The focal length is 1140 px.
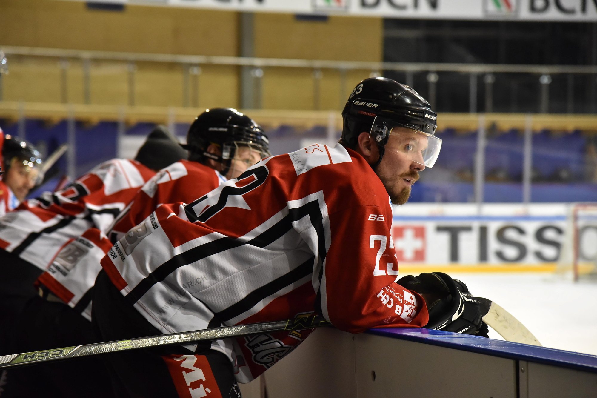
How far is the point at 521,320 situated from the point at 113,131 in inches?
371

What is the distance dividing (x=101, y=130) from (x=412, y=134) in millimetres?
13177

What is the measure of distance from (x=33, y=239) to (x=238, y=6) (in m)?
6.49

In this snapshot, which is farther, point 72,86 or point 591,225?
point 72,86

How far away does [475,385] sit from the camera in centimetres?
224

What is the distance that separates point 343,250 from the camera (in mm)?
2516

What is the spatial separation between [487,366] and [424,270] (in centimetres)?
1221

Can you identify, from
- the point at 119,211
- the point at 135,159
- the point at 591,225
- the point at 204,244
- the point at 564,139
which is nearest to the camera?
the point at 204,244

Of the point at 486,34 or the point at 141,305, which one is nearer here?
the point at 141,305

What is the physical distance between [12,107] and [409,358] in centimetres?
1331

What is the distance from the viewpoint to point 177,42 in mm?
19234

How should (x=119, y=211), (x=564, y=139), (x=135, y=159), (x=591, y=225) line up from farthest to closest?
(x=564, y=139), (x=591, y=225), (x=135, y=159), (x=119, y=211)

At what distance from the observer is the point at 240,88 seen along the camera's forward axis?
1862 cm

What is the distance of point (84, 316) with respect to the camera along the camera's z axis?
386 centimetres

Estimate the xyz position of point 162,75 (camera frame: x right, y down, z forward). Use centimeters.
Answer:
(-215, -195, 1803)

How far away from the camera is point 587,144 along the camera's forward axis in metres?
17.0

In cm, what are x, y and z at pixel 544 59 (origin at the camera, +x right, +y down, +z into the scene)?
(426, -242, 1980)

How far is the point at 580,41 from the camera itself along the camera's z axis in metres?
18.6

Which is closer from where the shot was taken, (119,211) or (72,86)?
(119,211)

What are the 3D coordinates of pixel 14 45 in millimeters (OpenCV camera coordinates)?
(-4410, -2389, 17750)

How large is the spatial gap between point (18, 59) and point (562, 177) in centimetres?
800

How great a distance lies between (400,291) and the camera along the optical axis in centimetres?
274

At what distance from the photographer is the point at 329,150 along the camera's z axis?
9.01 ft
